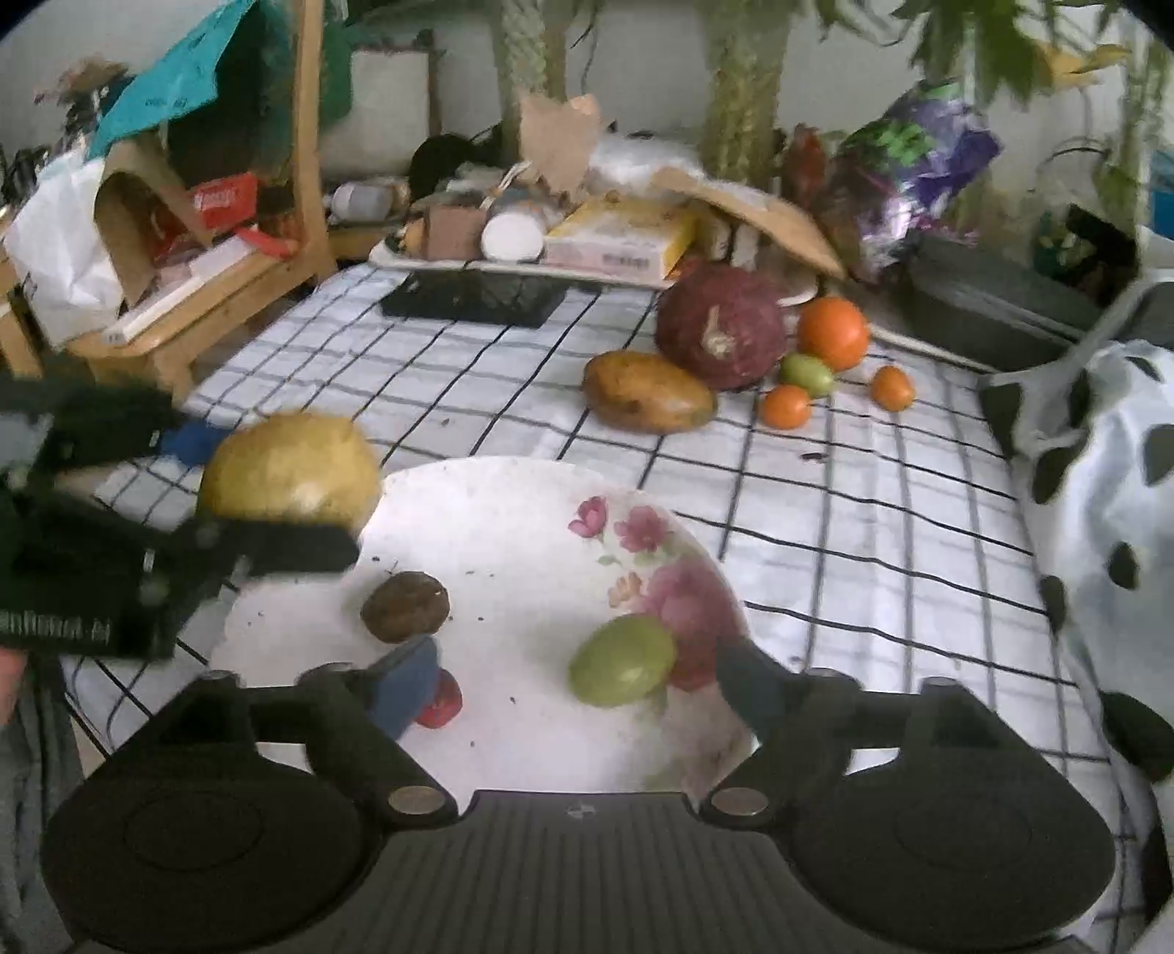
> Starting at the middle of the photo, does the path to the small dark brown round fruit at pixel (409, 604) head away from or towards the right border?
away from
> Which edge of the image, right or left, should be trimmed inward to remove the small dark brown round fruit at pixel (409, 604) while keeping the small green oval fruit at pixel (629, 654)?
left
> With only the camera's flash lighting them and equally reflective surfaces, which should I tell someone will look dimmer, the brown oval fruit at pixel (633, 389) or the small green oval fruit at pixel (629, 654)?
the brown oval fruit
